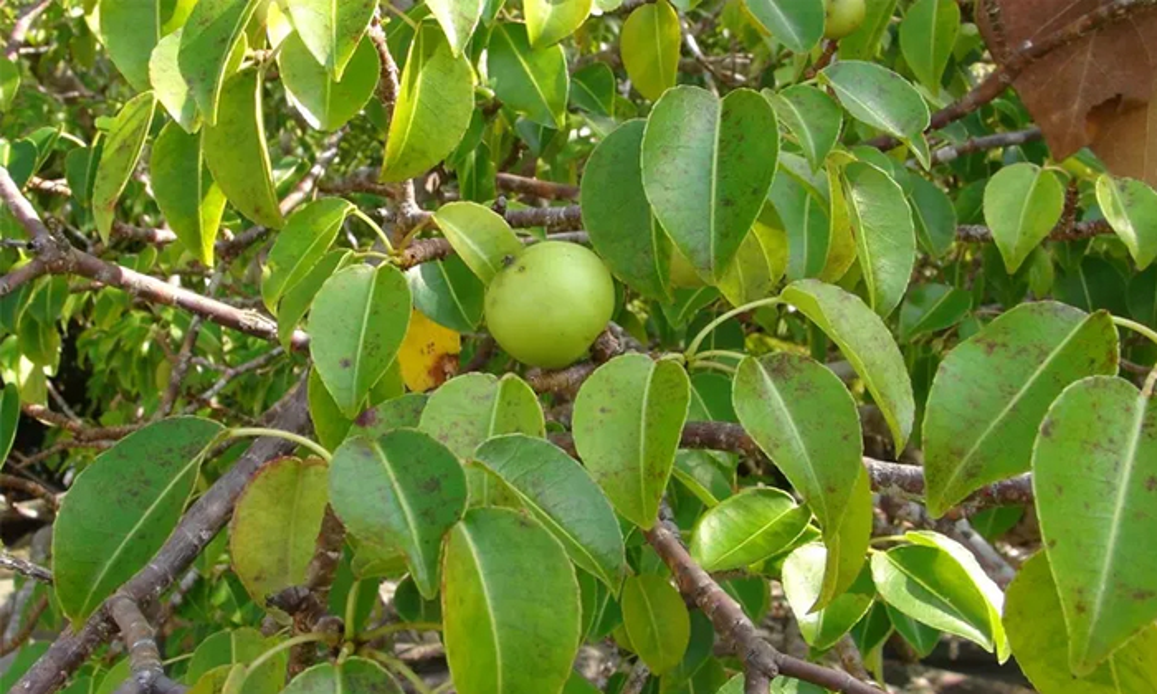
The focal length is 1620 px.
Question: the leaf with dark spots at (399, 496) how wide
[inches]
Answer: about 1.5in

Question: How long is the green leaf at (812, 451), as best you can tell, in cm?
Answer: about 5.8cm

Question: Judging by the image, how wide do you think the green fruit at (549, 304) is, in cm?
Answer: about 3.6cm

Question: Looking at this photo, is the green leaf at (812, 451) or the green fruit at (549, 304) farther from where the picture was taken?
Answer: the green fruit

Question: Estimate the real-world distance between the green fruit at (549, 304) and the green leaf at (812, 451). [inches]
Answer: about 4.8in

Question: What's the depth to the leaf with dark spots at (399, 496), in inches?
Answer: about 14.4in

